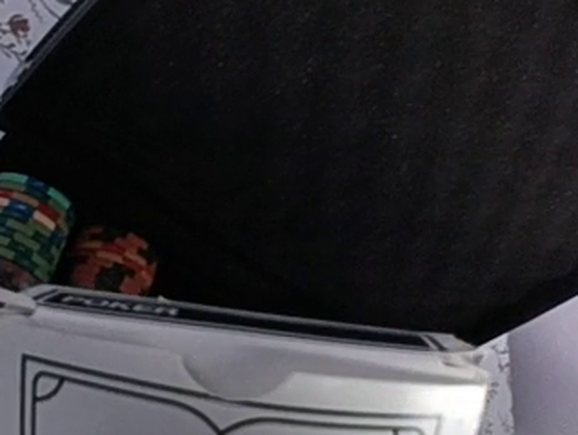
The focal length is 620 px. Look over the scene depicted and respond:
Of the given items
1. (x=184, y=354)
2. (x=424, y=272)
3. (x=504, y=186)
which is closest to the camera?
(x=184, y=354)

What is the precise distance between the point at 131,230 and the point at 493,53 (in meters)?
0.16

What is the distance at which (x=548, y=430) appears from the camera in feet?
2.08

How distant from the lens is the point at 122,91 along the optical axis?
0.728 ft

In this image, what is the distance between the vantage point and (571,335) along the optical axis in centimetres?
63.8

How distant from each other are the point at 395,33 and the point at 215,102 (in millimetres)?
73

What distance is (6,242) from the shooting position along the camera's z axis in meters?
0.20

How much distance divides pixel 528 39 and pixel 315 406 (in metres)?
0.20

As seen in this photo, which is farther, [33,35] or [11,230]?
[33,35]

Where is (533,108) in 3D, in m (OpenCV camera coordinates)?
(0.105, -0.047, 0.251)

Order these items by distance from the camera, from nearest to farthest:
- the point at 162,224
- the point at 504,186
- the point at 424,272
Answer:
the point at 162,224 → the point at 504,186 → the point at 424,272

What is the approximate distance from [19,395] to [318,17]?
0.17 meters

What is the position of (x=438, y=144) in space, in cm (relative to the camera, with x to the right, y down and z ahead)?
(6.5, -3.2, 26.4)

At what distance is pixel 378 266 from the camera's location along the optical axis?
319 mm

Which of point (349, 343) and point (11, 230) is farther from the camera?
point (11, 230)

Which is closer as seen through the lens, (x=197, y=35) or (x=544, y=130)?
(x=197, y=35)

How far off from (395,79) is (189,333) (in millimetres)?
187

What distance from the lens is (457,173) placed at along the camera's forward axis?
277mm

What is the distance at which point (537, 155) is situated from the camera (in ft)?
0.90

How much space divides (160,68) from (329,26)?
0.06m

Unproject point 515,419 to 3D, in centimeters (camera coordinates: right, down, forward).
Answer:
(26.7, 22.6, 66.2)

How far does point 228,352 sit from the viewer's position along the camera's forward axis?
0.228 ft

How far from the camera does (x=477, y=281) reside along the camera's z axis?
13.48 inches
